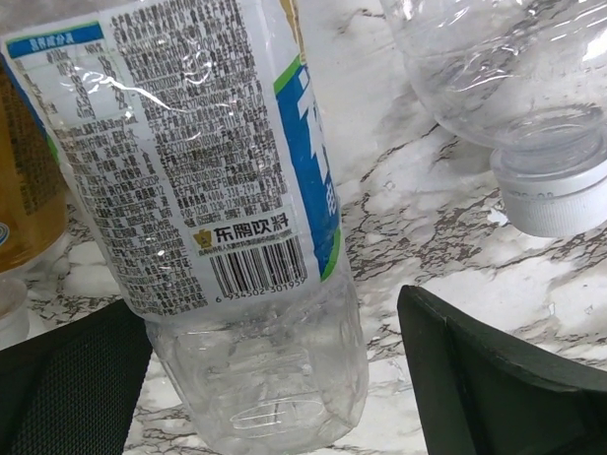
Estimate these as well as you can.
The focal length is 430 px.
Suppose a robot labels objects in order along a horizontal pass, and the bottle located at (164, 83) gets an earlier label than the white cap located at (558, 206). Did it start at the left or right?
A) left
B) right

A) left

If a person looks straight into the lens, is the bottle located at (164, 83) on their left side relative to the white cap located at (558, 206)?
A) no
B) yes

A) no

